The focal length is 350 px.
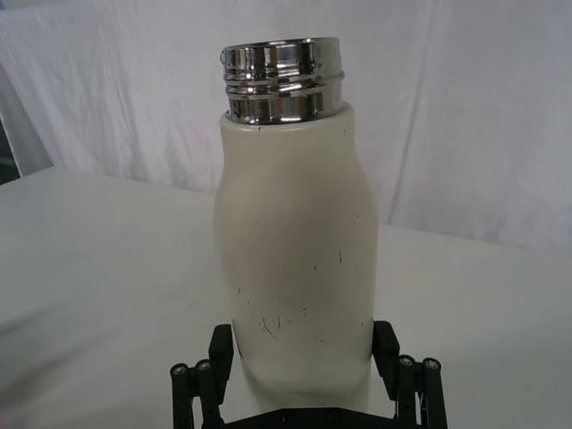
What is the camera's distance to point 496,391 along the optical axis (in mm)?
245

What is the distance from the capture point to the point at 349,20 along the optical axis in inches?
16.07

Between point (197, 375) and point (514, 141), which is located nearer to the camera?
point (197, 375)

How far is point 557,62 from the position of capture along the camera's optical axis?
1.122ft

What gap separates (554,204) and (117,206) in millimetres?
603

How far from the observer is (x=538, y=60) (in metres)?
0.347

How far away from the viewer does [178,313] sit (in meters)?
0.337

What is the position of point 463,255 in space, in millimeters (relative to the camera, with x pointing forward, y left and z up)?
(392, -193, -39)

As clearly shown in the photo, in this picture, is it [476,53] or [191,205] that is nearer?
[476,53]

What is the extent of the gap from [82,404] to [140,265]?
17.8 centimetres

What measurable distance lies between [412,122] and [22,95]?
843 millimetres

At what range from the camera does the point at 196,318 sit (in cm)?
32.9

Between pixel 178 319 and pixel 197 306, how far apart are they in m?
0.022

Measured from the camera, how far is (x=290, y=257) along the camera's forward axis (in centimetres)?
11.3

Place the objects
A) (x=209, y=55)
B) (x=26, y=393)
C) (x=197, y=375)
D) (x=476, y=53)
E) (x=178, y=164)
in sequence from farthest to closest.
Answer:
(x=178, y=164) → (x=209, y=55) → (x=476, y=53) → (x=26, y=393) → (x=197, y=375)

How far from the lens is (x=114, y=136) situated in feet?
2.308

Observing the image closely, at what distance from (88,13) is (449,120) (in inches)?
23.91

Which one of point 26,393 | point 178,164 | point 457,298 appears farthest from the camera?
point 178,164

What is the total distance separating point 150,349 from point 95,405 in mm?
56

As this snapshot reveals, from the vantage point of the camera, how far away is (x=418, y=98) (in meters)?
0.411

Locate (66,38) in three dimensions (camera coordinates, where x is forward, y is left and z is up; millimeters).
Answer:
(640, 411, 333)

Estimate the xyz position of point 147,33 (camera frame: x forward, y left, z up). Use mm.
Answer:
(556, 228, 298)

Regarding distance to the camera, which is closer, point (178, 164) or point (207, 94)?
point (207, 94)
